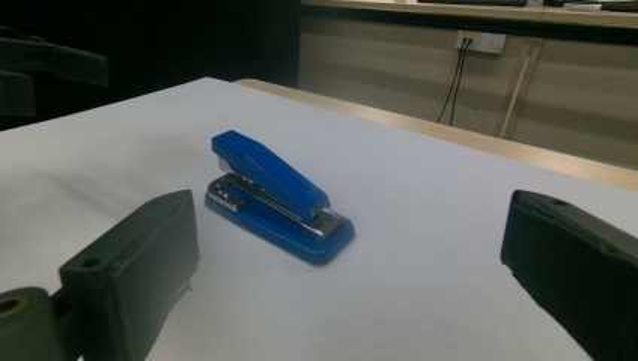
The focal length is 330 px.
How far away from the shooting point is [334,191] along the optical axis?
0.31 m

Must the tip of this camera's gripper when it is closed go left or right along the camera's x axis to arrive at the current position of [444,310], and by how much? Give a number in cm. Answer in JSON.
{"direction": "right", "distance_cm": 6.9}

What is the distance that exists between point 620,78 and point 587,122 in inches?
6.53

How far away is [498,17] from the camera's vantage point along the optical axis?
1047 mm

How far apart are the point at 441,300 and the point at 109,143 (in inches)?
15.86

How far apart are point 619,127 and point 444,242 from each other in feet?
4.44

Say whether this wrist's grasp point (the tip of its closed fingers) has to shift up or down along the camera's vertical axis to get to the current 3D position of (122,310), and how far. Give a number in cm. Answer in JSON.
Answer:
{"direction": "down", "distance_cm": 1.7}

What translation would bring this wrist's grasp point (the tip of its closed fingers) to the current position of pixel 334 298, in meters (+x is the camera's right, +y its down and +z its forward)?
(0.002, 0.069, 0.096)

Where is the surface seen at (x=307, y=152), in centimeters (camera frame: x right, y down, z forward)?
(-1.2, -3.1, 37.4)

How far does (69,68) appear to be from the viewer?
26.0 cm

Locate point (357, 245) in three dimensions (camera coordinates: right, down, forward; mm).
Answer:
(29, 50, 248)

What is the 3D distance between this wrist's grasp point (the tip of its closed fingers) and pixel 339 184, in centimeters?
20.8

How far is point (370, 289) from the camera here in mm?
214

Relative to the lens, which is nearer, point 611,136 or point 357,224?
point 357,224

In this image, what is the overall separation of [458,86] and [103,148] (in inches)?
53.61

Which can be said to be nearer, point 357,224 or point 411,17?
point 357,224

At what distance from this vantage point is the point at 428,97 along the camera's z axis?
147.2cm

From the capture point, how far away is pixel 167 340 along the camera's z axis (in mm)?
184

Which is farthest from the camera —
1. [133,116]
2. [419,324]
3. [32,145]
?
[133,116]

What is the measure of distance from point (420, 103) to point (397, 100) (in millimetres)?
108

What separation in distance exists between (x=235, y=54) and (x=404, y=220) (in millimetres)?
884

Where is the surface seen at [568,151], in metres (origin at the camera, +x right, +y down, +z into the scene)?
(0.980, -0.114, 1.275)

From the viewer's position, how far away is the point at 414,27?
1.38m

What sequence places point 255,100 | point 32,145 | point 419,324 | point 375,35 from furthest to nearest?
point 375,35 > point 255,100 > point 32,145 > point 419,324

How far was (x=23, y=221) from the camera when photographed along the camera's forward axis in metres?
0.27

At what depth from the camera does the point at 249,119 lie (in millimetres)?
456

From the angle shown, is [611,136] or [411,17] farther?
[611,136]
